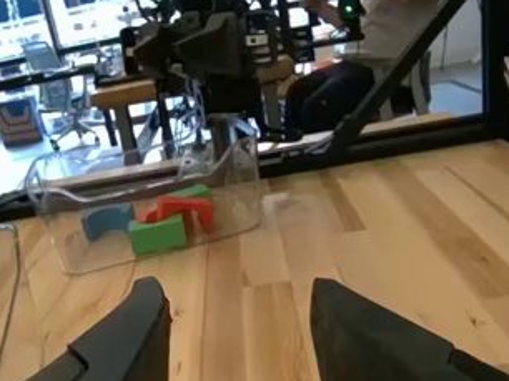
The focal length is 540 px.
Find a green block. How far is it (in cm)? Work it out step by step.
Pixel: (157, 237)
Endpoints: (131, 239), (185, 231)
Apparent span = sqrt((185 - 131)^2 + (239 - 231)^2) = 55 px
Actual span: about 5.3 cm
Distance from the camera = focal length * actual span / apparent span = 540 * 5.3 / 55 = 52.0 cm
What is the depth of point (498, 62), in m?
0.67
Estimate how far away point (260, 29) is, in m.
0.56
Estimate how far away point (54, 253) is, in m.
0.56
